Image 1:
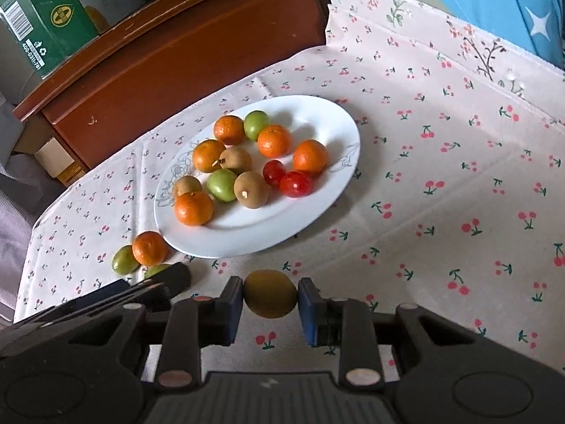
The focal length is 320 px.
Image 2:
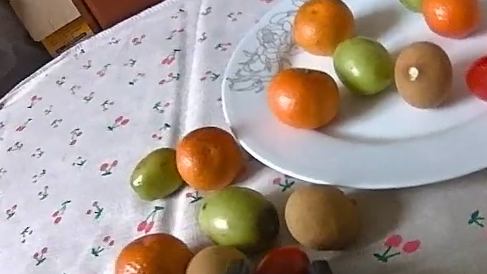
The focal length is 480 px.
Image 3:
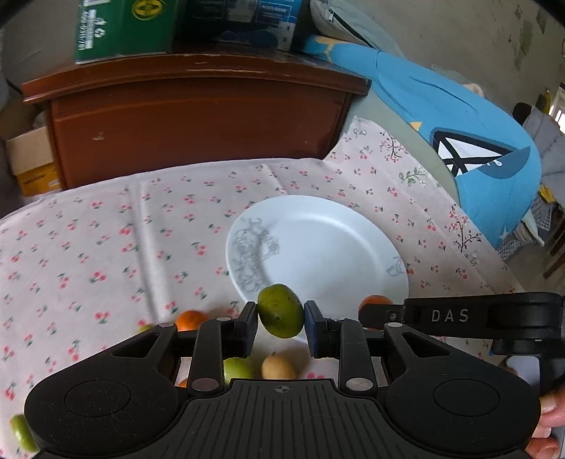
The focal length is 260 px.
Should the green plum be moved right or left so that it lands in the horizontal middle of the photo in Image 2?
left

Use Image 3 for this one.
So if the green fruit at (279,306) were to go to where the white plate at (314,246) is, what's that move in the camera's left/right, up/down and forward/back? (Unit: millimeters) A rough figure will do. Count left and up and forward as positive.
(-38, 31, 163)

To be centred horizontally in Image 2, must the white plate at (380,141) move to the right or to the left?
left

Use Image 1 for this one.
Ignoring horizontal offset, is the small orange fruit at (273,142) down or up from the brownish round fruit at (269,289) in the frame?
up

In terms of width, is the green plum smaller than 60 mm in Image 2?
yep

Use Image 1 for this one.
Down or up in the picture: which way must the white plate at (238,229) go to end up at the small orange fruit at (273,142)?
up

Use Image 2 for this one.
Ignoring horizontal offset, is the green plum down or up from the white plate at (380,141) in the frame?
up

